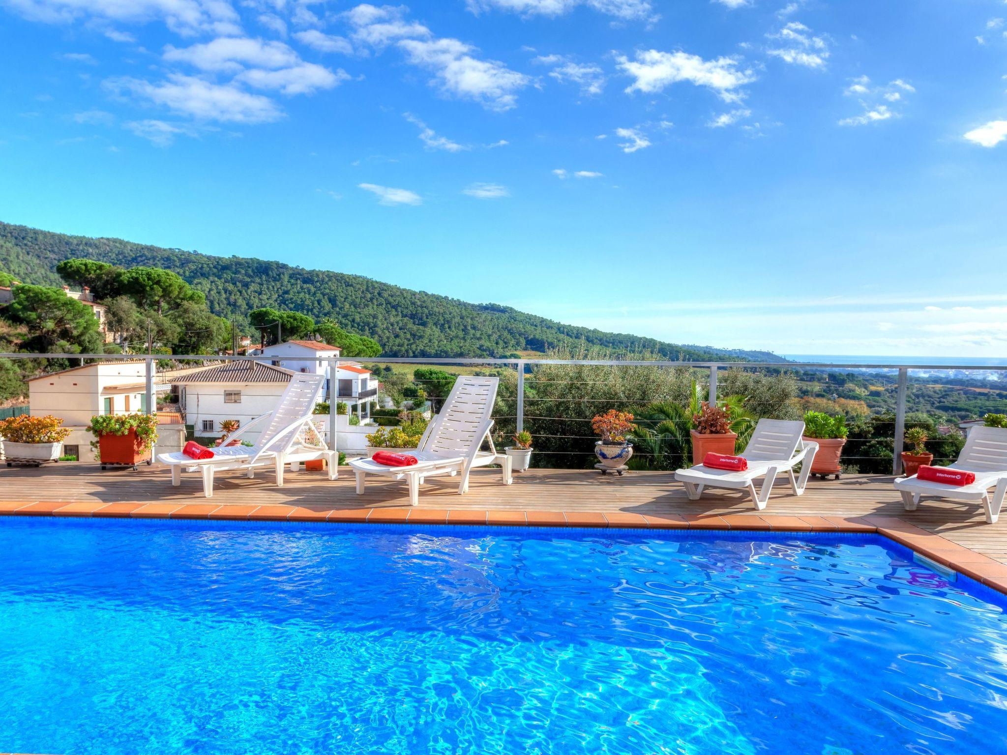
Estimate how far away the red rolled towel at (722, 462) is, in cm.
559.0
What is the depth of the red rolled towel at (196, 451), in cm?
585.5
